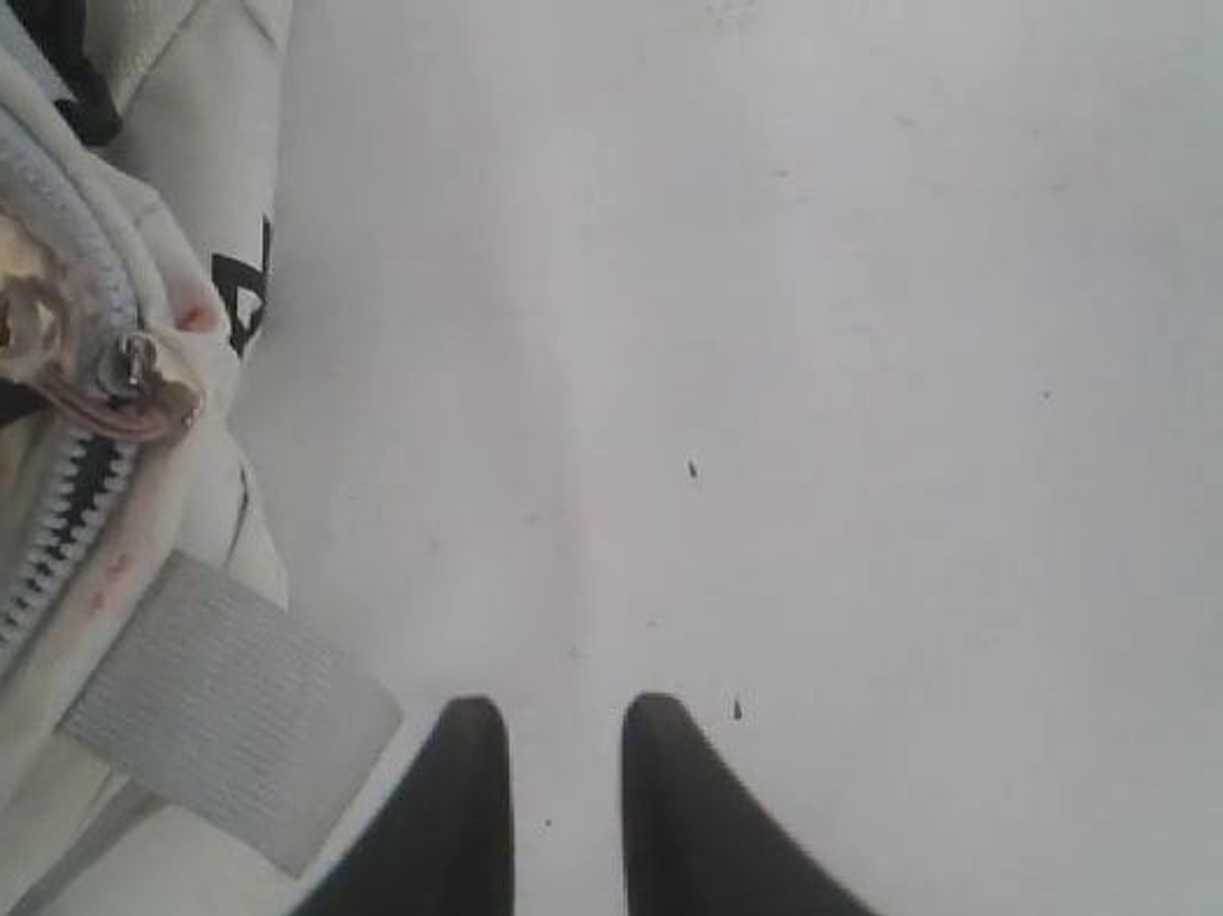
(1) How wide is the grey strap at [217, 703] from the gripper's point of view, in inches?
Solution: 1.4in
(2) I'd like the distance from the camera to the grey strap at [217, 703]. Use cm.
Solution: 20.2cm
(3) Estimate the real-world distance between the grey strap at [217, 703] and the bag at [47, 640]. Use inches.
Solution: 1.2in
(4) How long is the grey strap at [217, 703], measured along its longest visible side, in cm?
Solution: 5.3cm
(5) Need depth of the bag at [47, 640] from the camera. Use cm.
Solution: 19.3cm
